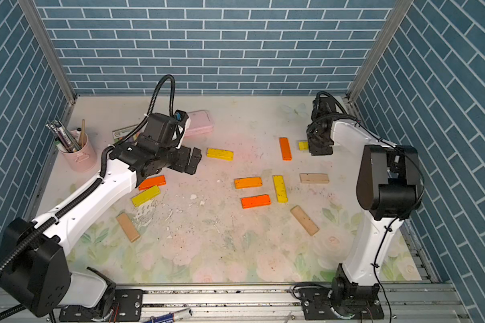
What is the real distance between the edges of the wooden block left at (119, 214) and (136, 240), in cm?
9.4
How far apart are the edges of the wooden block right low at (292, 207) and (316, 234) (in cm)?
9.8
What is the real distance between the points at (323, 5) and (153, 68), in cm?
64.8
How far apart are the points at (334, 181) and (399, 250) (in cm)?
25.4
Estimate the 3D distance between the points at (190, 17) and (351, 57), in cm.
63.8
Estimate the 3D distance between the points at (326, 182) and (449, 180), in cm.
31.7
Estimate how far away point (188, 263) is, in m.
0.822
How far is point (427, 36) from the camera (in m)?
0.875
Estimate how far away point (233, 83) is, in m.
1.218
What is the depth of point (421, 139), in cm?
89.3
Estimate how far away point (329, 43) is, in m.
1.085
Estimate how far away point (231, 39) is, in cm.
106.8
